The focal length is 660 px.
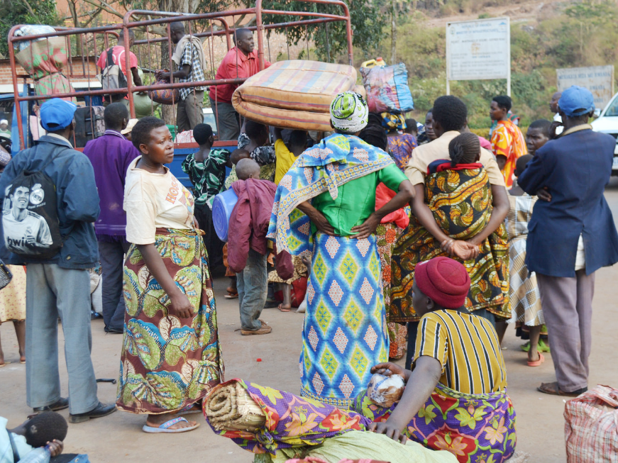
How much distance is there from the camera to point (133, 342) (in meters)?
3.87

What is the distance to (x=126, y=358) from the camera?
155 inches

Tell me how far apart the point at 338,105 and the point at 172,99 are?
3.87m

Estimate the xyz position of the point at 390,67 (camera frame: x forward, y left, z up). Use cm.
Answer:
(598, -73, 148)

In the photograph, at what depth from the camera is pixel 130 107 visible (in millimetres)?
6895

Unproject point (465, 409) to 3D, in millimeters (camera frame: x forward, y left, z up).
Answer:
(2531, -597, -678)

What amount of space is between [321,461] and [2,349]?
4.49 meters

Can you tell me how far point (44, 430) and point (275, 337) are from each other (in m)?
3.44

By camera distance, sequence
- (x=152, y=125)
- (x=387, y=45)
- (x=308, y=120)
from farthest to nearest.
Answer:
1. (x=387, y=45)
2. (x=308, y=120)
3. (x=152, y=125)

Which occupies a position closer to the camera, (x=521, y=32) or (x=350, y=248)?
(x=350, y=248)

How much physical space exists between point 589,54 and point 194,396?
32672mm

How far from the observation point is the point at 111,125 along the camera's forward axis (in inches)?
224

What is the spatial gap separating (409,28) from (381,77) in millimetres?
30636

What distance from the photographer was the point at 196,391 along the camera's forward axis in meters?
3.97

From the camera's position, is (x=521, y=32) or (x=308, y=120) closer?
(x=308, y=120)

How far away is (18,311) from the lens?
5459 mm

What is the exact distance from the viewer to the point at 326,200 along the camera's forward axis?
3.84 m

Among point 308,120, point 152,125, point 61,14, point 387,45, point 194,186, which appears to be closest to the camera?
point 152,125

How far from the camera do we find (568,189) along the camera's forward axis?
415cm

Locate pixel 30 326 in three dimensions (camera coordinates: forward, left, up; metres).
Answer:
(4.14, 1.74, -0.59)

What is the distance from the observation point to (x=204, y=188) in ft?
22.7

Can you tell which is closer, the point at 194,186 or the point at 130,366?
the point at 130,366

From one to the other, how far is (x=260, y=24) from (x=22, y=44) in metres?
3.07
